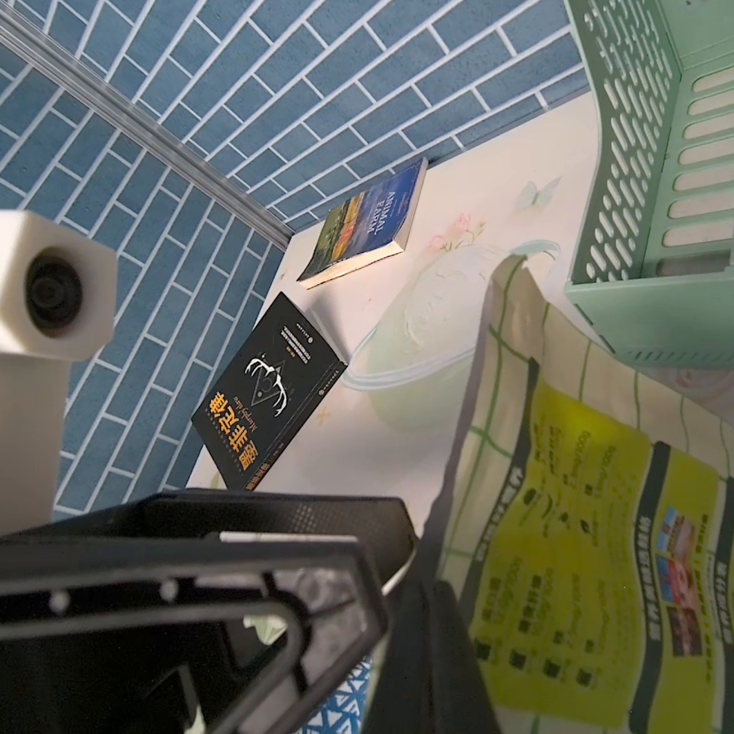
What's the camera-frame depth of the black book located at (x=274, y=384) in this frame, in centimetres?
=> around 58.7 centimetres
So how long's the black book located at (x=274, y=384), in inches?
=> around 8.3 inches
